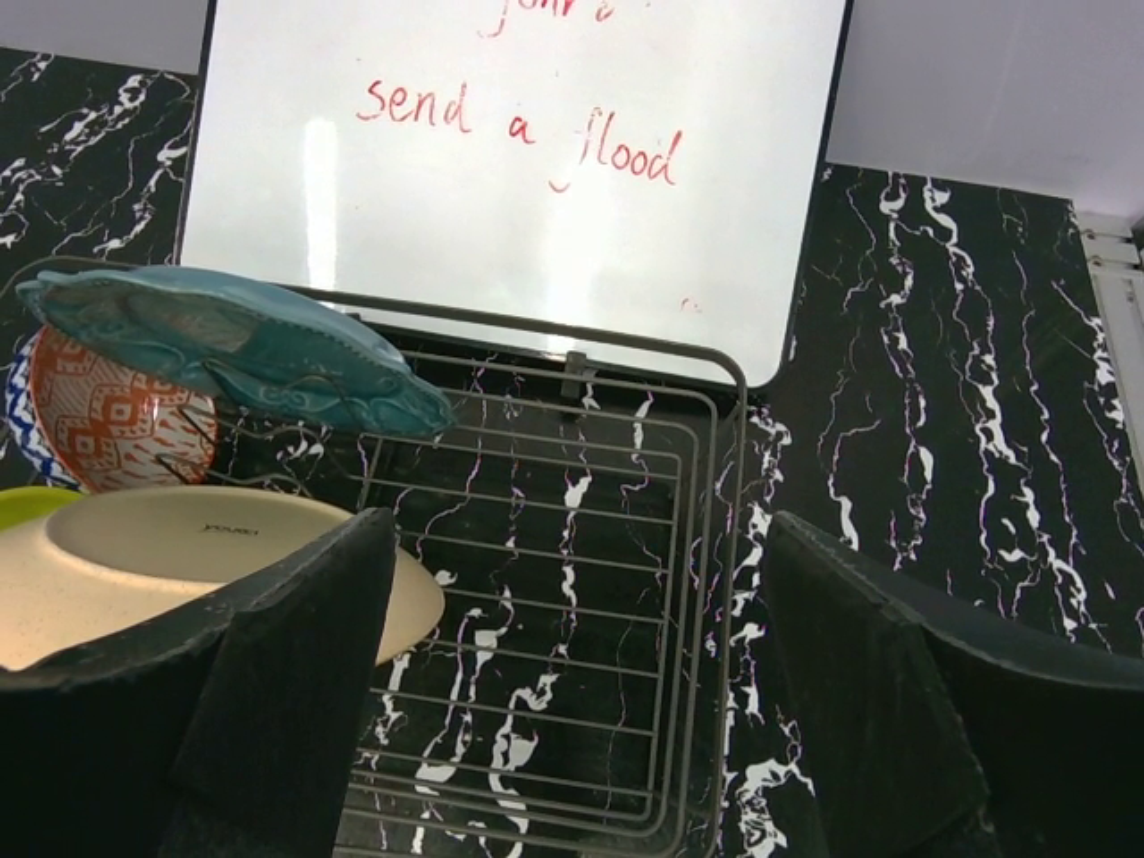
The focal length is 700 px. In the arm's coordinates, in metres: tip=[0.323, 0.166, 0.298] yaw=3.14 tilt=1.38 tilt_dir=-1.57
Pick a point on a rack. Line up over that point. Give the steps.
Rack: at (555, 719)
Spot straight below the gripper: (572, 712)
Gap right in the picture ≈ -0.010 m
Gap up in the picture ≈ -0.005 m
Picture right, in the arm's axes = (cos(yaw), sin(yaw)) = (cos(3.14), sin(3.14)) = (-1.000, 0.002)
Picture up, in the arm's axes = (-sin(yaw), cos(yaw)) = (-0.002, -1.000)
Move = gap right × picture right + gap up × picture up = -0.010 × (-1.000, 0.002) + (-0.005) × (-0.002, -1.000) = (0.010, 0.005) m
New position = tip + move = (0.323, 0.166) + (0.010, 0.005) = (0.333, 0.171) m
Distance to move = √(0.010² + 0.005²) = 0.011 m
Lined up before the move (within 0.02 m)? 0.011 < 0.02, so yes
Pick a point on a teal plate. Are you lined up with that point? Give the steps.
Teal plate: at (243, 340)
Spot straight below the gripper: (572, 712)
Gap right in the picture ≈ -0.176 m
Gap up in the picture ≈ 0.172 m
Picture right, in the arm's axes = (cos(yaw), sin(yaw)) = (cos(3.14), sin(3.14)) = (-1.000, 0.002)
Picture up, in the arm's axes = (-sin(yaw), cos(yaw)) = (-0.002, -1.000)
Move = gap right × picture right + gap up × picture up = -0.176 × (-1.000, 0.002) + 0.172 × (-0.002, -1.000) = (0.176, -0.172) m
New position = tip + move = (0.323, 0.166) + (0.176, -0.172) = (0.499, -0.006) m
Distance to move = √(0.176² + (-0.172)²) = 0.246 m
Lined up (within 0.02 m)? 0.246 ≥ 0.02, so no
